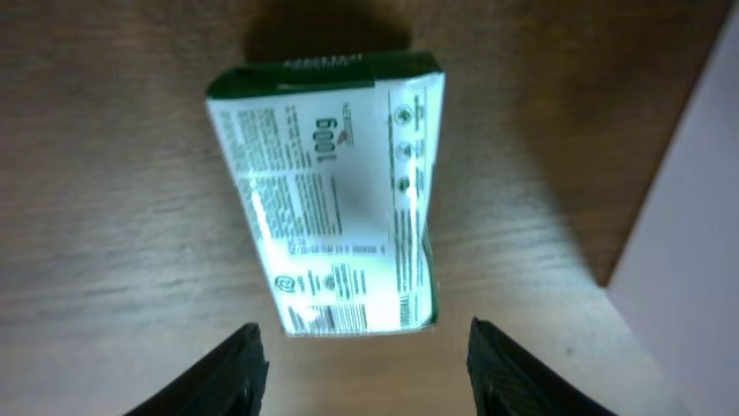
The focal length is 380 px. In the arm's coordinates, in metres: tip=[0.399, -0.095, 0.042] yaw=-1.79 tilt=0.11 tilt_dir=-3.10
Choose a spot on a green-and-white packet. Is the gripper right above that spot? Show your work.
Green-and-white packet: at (329, 208)
Where the gripper would land: (366, 280)
Error right in the picture: about -0.010 m
Error up in the picture: about 0.026 m
Picture right, in the arm's axes = (cos(yaw), sin(yaw)) = (cos(-1.79), sin(-1.79)) = (-0.217, -0.976)
Picture up, in the arm's axes = (-sin(yaw), cos(yaw)) = (0.976, -0.217)
Move = error right * picture right + error up * picture up = -0.010 * (-0.217, -0.976) + 0.026 * (0.976, -0.217) = (0.028, 0.004) m
Target = tip + move = (0.399, -0.095) + (0.028, 0.004) = (0.427, -0.091) m
Distance to move = sqrt(0.028^2 + 0.004^2) = 0.028 m
Lined up (within 0.02 m)? 0.028 >= 0.02, so no
